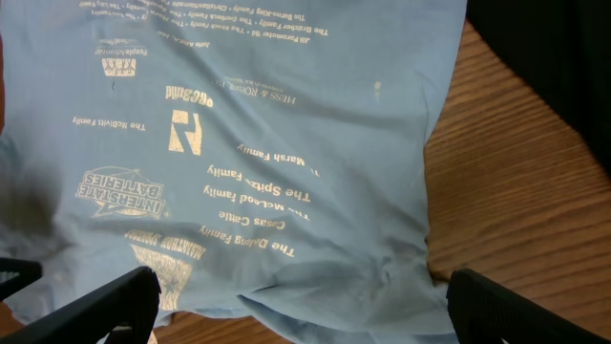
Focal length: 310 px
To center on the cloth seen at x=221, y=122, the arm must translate left.
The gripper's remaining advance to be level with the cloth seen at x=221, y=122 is 21 cm.
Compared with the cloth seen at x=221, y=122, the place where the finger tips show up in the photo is lower.
